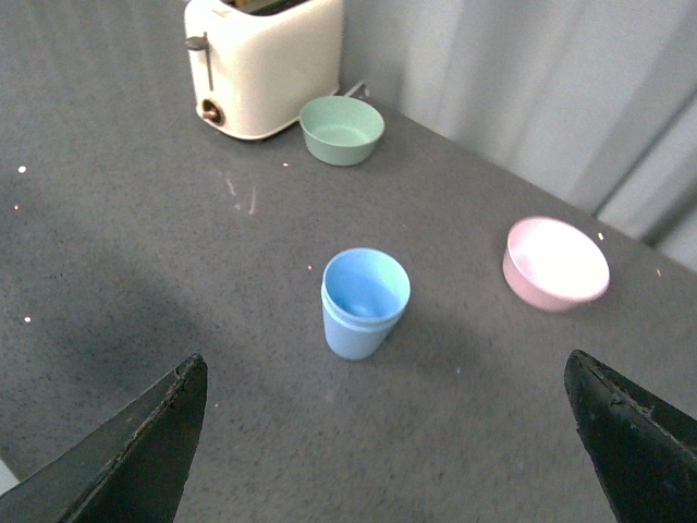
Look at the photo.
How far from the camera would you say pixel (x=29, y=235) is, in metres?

0.476

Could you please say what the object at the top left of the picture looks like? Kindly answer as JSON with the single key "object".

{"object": "cream toaster"}

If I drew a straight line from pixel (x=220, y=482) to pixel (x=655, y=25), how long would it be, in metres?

0.611

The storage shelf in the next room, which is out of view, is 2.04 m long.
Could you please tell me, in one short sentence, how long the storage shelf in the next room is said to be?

The storage shelf is said to be 2.04 m long.

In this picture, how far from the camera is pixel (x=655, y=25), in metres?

0.450

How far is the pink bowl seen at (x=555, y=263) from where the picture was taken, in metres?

0.544

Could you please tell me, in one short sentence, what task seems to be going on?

The gripper seems to be getting ready to pick up or move the blue cup.

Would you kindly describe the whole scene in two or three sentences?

A dark, speckled surface holds a blue cup near the middle, a pink cup or bowl to the right and a green one further back. A cream appliance that looks like a toaster stands at the top left, with a pale grey backdrop at the top right. Two dark gripper fingers reach in from the lower left and lower right.

